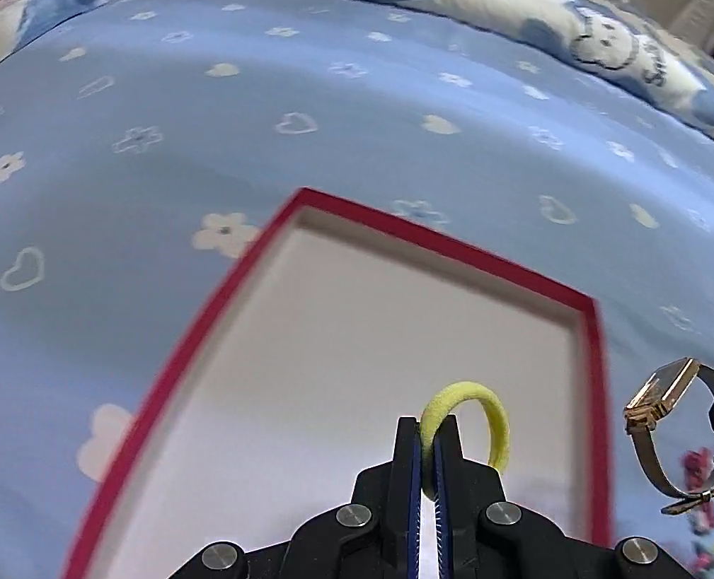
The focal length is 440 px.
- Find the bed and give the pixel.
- <135, 132>
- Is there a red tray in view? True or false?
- true
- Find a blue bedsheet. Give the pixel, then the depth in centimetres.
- <347, 132>, 38.2 cm
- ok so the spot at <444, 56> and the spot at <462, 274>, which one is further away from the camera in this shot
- the spot at <444, 56>
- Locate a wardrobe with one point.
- no wardrobe in view
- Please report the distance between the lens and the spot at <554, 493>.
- 19.5 cm
